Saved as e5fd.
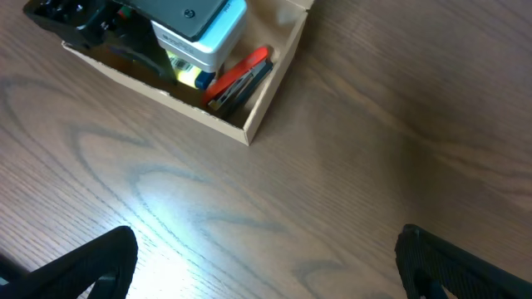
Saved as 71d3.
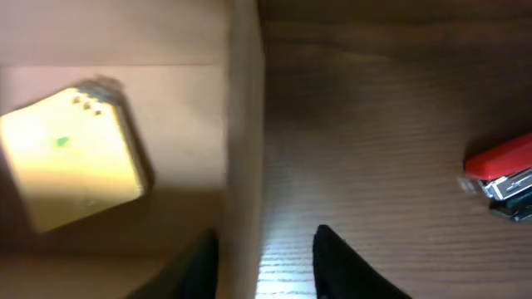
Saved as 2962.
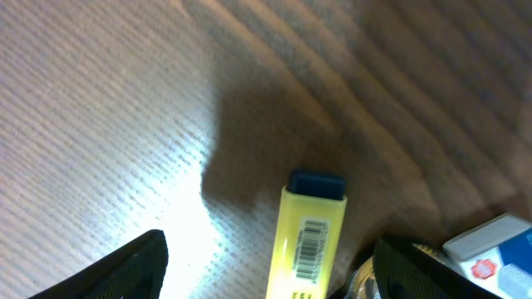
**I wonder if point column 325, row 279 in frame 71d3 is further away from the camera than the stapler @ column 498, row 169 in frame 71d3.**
No

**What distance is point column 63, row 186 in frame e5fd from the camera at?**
327 millimeters

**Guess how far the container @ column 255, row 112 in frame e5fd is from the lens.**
242 millimeters

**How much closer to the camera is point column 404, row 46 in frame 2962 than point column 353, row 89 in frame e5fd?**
249 millimeters

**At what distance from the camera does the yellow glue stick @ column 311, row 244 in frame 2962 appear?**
107 millimeters

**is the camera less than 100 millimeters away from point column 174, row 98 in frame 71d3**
No

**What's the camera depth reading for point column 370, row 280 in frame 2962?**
117 millimeters

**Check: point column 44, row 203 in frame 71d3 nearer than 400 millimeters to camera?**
Yes

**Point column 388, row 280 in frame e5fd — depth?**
325 millimeters

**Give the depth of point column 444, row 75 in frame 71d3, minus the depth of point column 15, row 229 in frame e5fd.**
-150 millimeters

